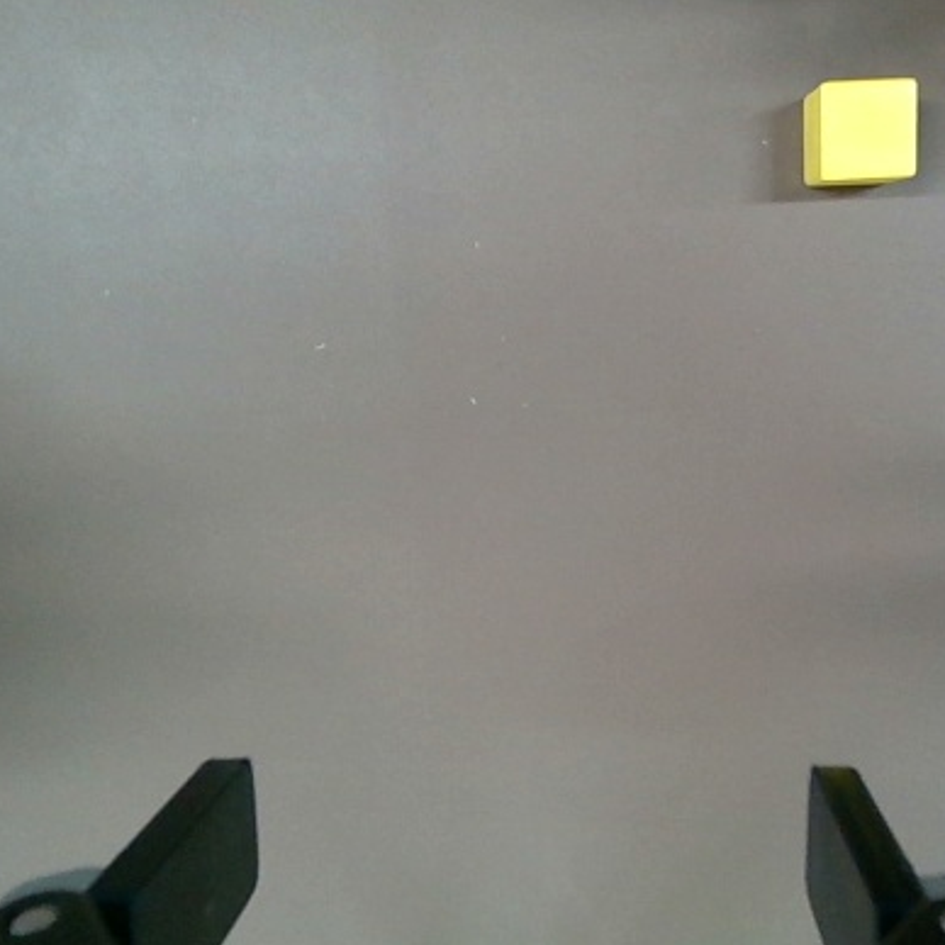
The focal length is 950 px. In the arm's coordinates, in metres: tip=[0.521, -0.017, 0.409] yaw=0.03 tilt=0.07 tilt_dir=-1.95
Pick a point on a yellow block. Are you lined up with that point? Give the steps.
Yellow block: at (858, 125)
Spot straight below the gripper: (596, 424)
Gap right in the image ≈ 0.139 m
Gap up in the image ≈ 0.163 m
Image right, in the arm's axes = (cos(yaw), sin(yaw)) = (cos(0.03), sin(0.03)) = (1.000, 0.030)
Image up, in the arm's axes = (-sin(yaw), cos(yaw)) = (-0.030, 1.000)
Move = gap right * image right + gap up * image up = 0.139 * (1.000, 0.030) + 0.163 * (-0.030, 1.000) = (0.134, 0.167) m
New position = tip + move = (0.521, -0.017) + (0.134, 0.167) = (0.655, 0.150) m
Length of the move = sqrt(0.134^2 + 0.167^2) = 0.214 m
Lined up (within 0.02 m)? 0.214 >= 0.02, so no
